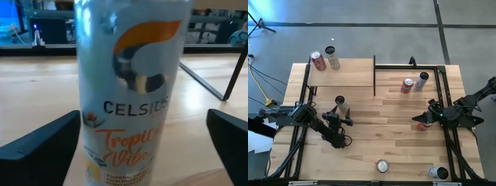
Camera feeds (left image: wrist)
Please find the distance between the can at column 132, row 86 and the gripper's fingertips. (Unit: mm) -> 39 mm
